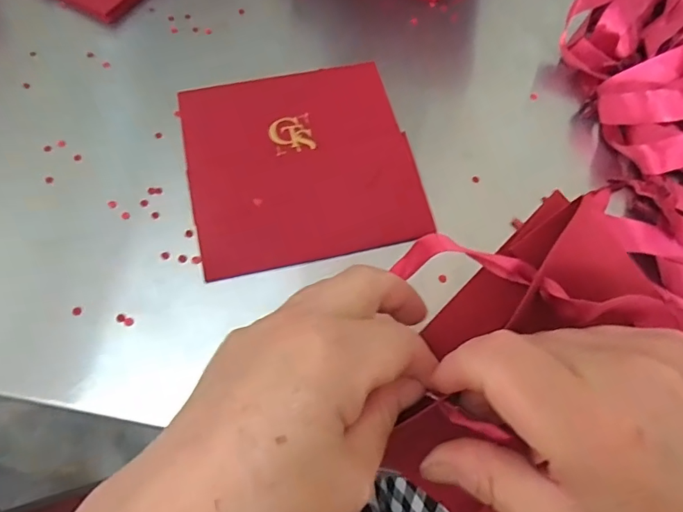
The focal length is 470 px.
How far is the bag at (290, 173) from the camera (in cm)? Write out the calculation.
Edges: (188, 187), (409, 143)
Physical size ~ 14.4 cm
Size in pixels = sqrt((409 - 188)**2 + (187 - 143)**2) = 225 px
Distance from the camera = focal length * physical size / size in pixels = 470 * 14.4 / 225 = 30.1 cm
